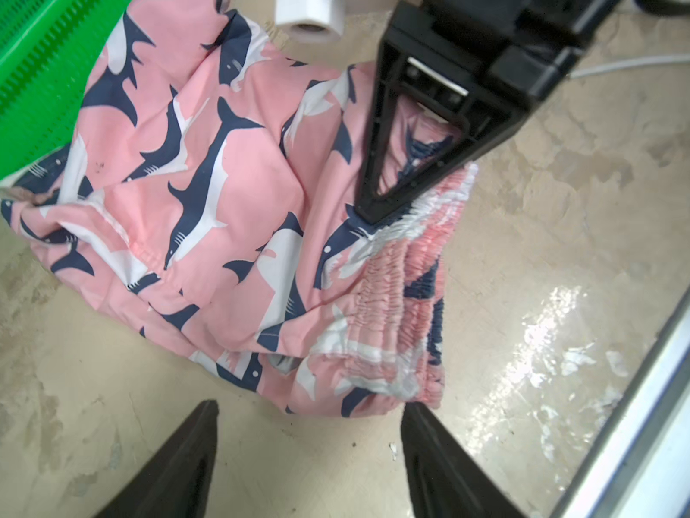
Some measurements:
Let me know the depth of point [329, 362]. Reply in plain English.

It's about 14.3 centimeters away.

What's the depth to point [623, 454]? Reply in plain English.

The camera is 18.6 centimeters from point [623, 454].

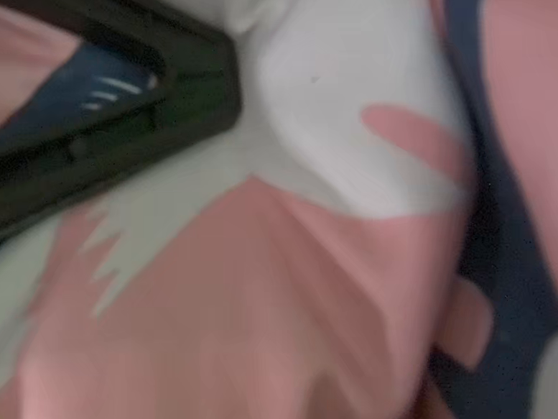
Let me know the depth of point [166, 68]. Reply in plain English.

It's about 7.0 centimeters away.

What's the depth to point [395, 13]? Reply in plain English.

The camera is 7.1 centimeters from point [395, 13].

